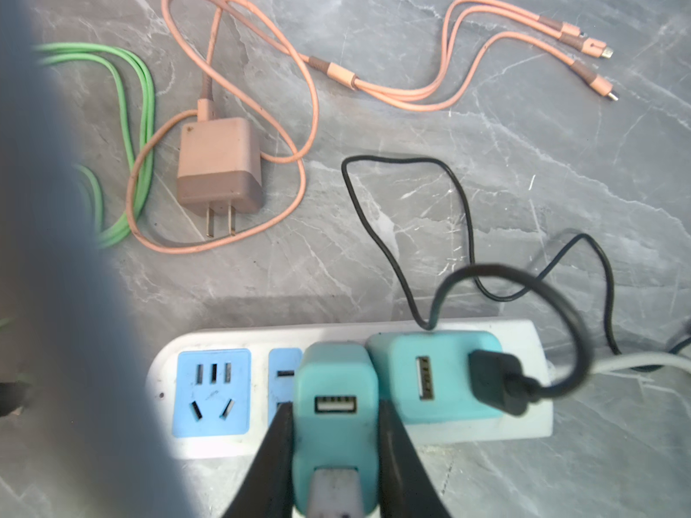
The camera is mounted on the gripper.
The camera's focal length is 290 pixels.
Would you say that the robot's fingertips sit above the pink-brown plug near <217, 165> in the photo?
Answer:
no
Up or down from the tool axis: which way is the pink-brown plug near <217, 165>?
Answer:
up
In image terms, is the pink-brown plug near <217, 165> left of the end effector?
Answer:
yes
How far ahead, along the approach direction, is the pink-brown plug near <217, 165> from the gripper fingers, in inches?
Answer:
3.9 in
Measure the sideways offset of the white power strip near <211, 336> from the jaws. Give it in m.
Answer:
0.062 m to the left
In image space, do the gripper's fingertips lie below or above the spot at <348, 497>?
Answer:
above
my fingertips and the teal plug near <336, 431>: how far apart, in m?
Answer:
0.012 m
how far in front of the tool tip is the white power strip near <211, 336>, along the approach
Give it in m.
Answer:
0.045 m
